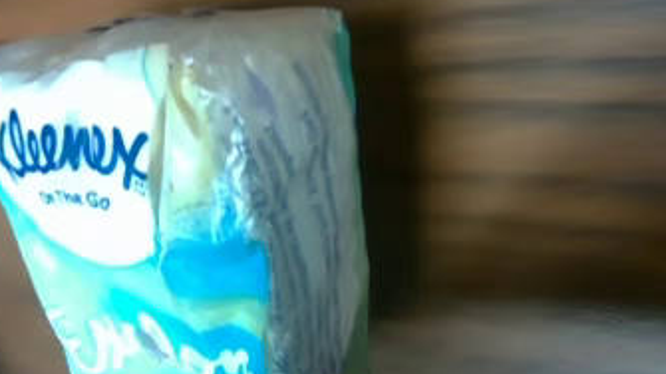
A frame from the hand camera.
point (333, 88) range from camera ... 8 centimeters
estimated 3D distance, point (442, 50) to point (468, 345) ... 5 centimeters
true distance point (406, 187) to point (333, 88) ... 2 centimeters
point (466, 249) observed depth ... 10 centimeters
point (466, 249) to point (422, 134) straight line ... 2 centimeters
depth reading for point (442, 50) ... 9 centimeters
